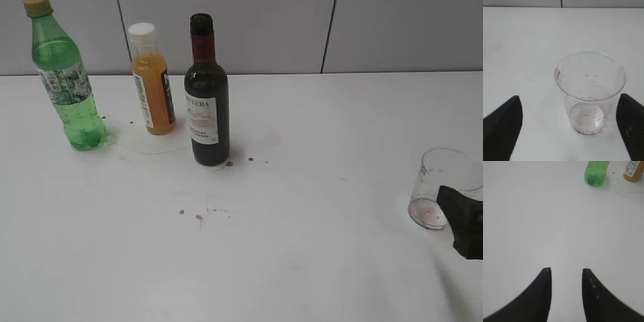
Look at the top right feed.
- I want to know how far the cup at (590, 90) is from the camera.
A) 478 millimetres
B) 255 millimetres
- B) 255 millimetres
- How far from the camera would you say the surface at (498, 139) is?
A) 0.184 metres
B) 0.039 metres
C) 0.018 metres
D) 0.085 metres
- D) 0.085 metres
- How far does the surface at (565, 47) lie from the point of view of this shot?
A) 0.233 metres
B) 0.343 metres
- B) 0.343 metres
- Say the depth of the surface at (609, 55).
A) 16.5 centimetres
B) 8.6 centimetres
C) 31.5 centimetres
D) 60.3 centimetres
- C) 31.5 centimetres
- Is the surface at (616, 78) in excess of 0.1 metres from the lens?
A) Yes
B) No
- A) Yes
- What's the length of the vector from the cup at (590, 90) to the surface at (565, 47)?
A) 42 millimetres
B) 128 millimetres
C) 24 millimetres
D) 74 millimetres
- B) 128 millimetres
